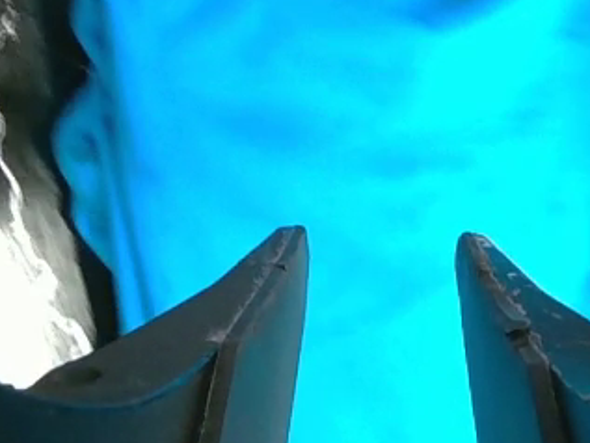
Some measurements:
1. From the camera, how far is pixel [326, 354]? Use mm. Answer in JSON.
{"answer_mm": 255}
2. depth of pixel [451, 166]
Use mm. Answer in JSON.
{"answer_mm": 272}
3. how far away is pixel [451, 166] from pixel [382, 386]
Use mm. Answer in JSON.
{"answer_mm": 87}
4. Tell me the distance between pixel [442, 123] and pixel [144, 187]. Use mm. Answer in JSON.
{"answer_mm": 120}
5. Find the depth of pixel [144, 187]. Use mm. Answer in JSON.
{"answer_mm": 196}
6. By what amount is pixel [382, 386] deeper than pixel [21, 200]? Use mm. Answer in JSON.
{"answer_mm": 73}
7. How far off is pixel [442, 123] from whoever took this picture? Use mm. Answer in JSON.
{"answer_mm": 265}
